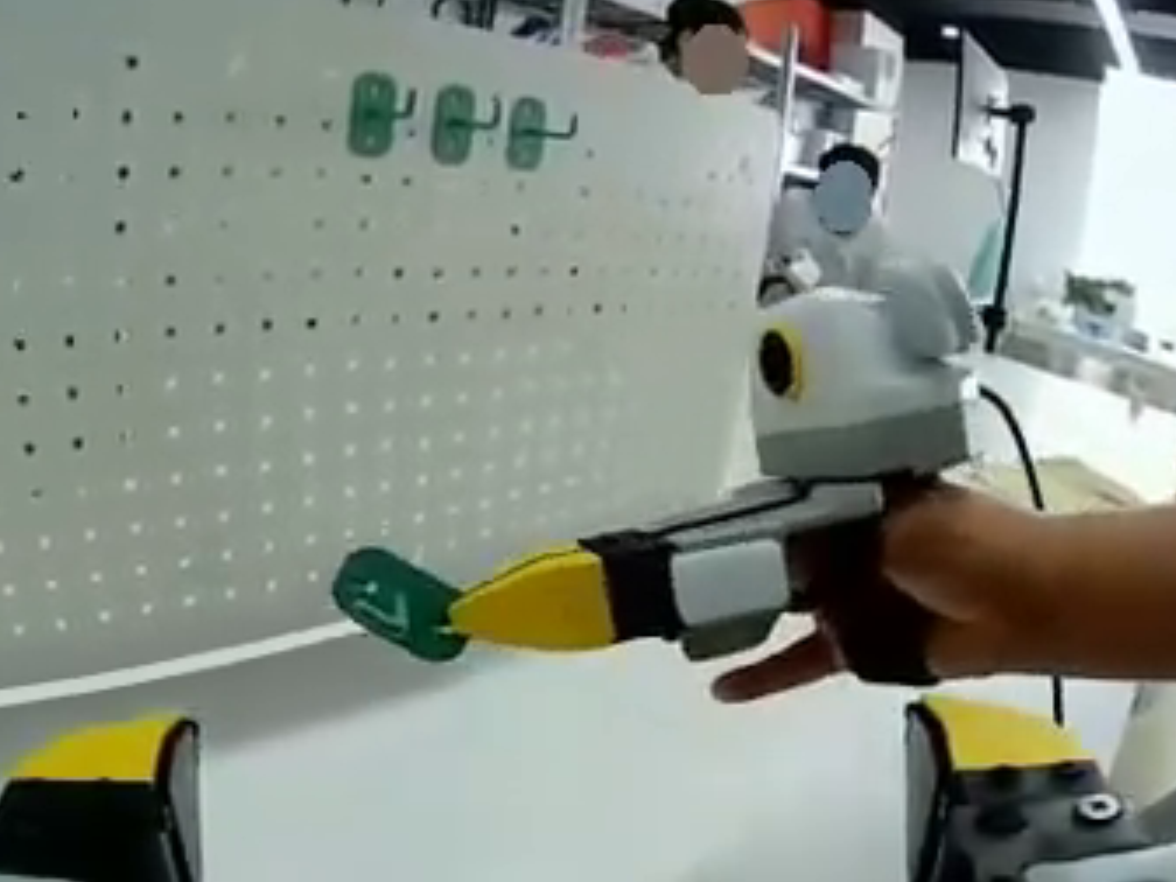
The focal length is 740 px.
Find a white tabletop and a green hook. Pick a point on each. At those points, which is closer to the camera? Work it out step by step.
White tabletop: pixel (453, 866), depth ≈ 28.2 cm
Green hook: pixel (397, 603), depth ≈ 20.5 cm
Comparison: 20.5 < 28.2
Closer to the camera: green hook
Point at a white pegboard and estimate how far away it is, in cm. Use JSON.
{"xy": [208, 306], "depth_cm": 33.8}
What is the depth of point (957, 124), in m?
1.694
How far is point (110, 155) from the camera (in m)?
0.285
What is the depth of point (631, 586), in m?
0.199
